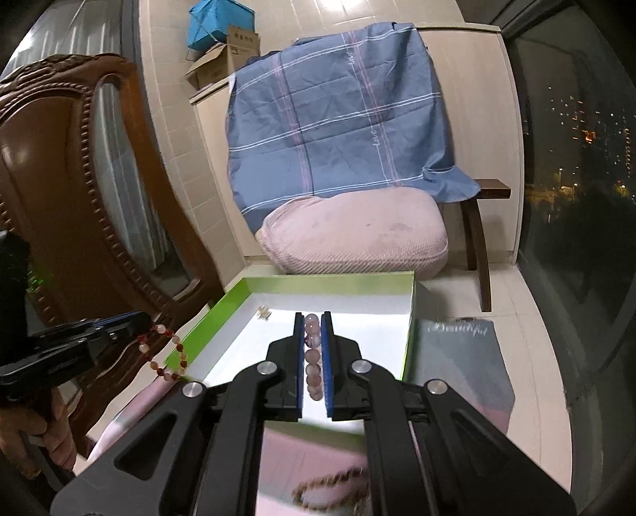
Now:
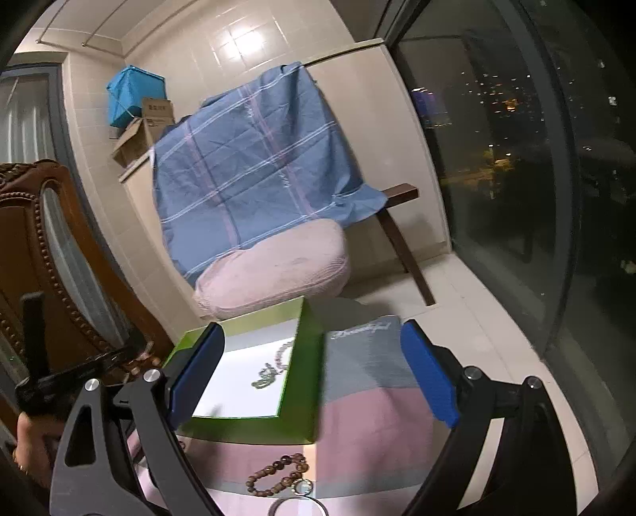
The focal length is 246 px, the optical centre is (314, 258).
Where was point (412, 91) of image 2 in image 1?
[519, 90]
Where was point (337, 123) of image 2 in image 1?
[442, 96]
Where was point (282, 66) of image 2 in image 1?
[393, 23]
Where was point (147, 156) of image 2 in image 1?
[226, 81]
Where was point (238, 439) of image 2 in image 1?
[295, 434]
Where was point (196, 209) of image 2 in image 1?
[272, 144]
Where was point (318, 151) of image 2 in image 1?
[418, 118]
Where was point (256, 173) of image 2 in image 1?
[346, 123]
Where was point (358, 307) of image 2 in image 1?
[427, 293]
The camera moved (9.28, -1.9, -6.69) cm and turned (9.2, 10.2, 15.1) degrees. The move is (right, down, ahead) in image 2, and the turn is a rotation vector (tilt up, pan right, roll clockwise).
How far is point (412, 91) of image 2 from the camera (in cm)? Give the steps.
Match in image 1: (519, 90)
Lens distortion: too large to triangulate
Estimated depth ≈ 82.3 cm
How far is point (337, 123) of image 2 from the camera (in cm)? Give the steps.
Match in image 1: (442, 96)
Lens distortion: too large to triangulate
Estimated depth ≈ 91.2 cm
